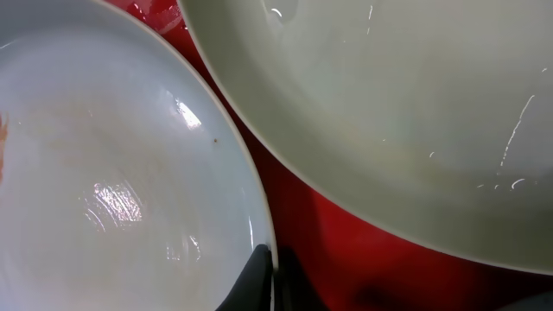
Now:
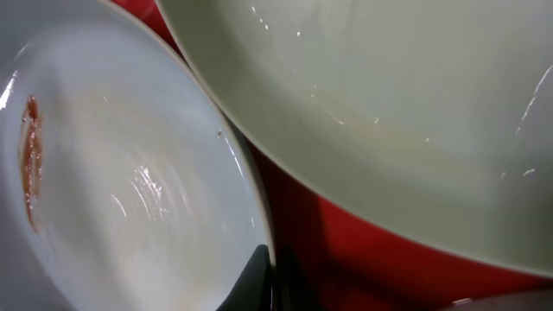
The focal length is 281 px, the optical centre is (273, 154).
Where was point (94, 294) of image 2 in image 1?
out of view
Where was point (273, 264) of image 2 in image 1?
on the gripper
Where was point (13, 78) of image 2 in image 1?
out of view
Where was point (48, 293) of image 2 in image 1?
out of view
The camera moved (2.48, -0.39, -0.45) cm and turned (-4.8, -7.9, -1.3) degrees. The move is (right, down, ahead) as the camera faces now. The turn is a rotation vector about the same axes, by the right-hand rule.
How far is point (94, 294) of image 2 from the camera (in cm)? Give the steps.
In image 1: out of view, so can't triangulate
Depth by eye ≈ 13.6 cm
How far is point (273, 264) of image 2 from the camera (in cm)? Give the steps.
In image 1: it moves with the camera, so can't triangulate
Depth by eye ≈ 8.7 cm
